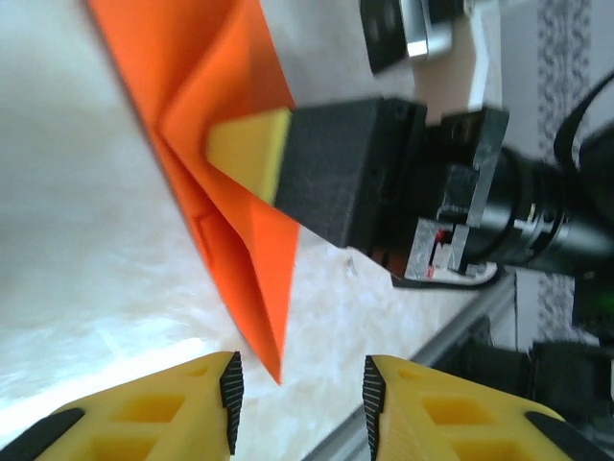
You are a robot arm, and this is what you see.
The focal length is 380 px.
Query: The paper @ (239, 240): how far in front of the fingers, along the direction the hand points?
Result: 3.7 in
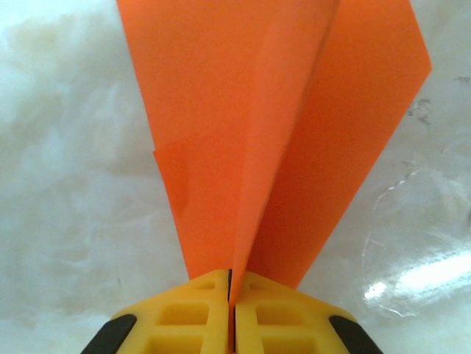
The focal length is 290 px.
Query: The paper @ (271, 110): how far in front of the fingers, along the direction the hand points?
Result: 1.2 in
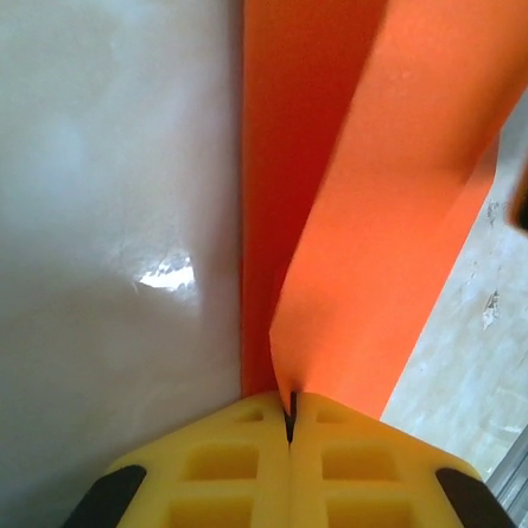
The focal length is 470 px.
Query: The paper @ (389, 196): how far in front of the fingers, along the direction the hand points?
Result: 1.0 in
